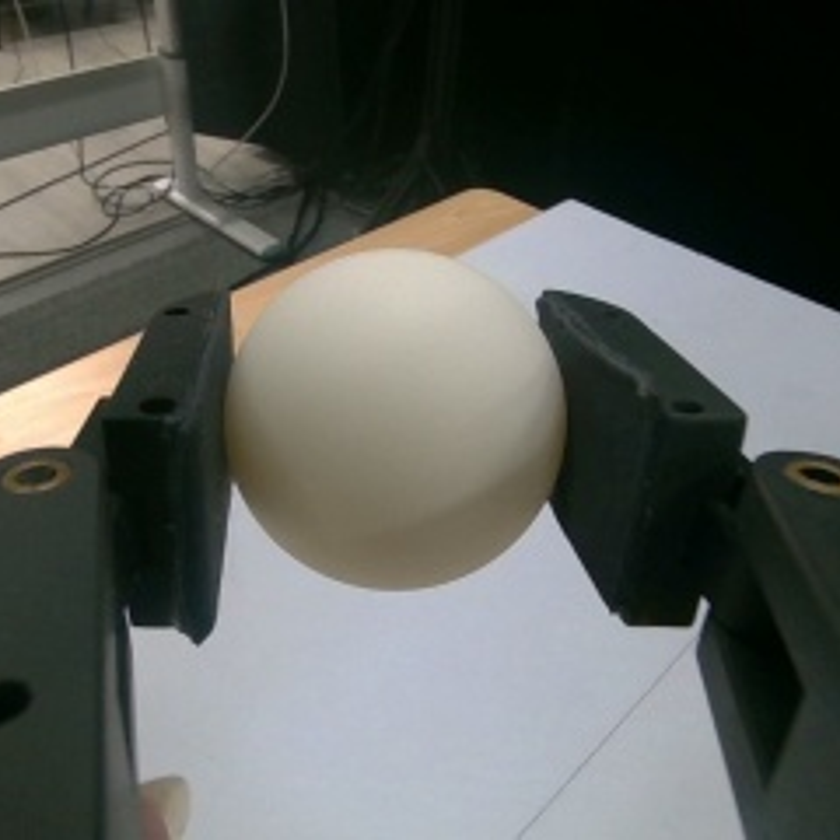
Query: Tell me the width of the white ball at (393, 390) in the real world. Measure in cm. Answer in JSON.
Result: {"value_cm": 4.5}
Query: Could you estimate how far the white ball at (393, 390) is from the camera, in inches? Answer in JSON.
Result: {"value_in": 3.8}
